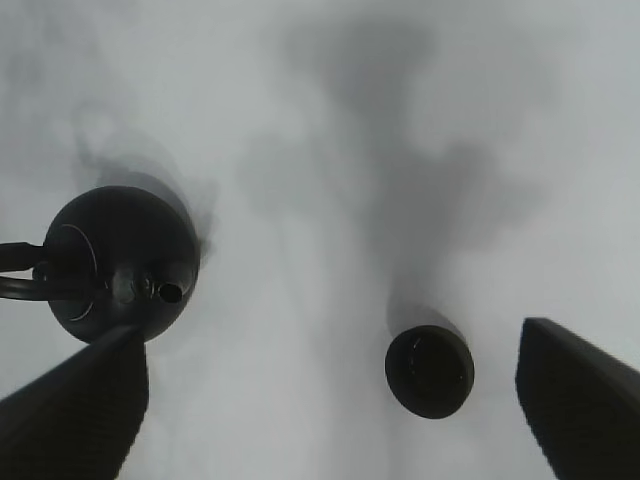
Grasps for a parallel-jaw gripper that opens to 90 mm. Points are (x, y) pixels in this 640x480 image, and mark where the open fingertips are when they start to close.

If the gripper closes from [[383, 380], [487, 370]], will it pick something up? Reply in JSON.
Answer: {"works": true}

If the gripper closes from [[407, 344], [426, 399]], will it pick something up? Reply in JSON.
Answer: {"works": false, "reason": "too_narrow"}

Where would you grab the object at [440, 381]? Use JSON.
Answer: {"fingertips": [[390, 319], [476, 418]]}

